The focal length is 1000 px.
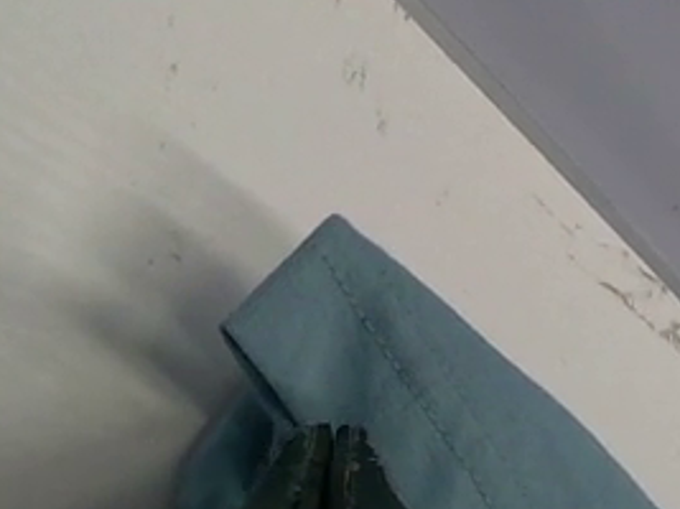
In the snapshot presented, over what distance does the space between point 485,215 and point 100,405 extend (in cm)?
12.0

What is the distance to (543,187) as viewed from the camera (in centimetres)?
26.6

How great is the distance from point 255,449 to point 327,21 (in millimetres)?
90

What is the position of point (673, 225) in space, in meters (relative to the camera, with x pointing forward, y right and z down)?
(0.332, 0.113, -0.010)

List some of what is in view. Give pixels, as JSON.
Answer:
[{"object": "teal t-shirt", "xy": [426, 395]}]

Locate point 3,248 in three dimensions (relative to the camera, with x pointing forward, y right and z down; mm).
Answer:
(142, -47, -1)

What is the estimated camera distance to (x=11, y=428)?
0.455 ft

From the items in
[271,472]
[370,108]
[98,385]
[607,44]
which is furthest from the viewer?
[607,44]

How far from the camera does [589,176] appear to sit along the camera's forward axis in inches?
12.07

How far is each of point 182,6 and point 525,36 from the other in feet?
0.38

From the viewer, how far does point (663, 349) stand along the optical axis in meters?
0.31

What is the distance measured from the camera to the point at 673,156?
0.30 metres

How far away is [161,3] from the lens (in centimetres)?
17.2

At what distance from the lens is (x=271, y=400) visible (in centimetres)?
16.2

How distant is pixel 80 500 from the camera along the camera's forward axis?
145 mm

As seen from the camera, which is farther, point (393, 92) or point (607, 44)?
point (607, 44)
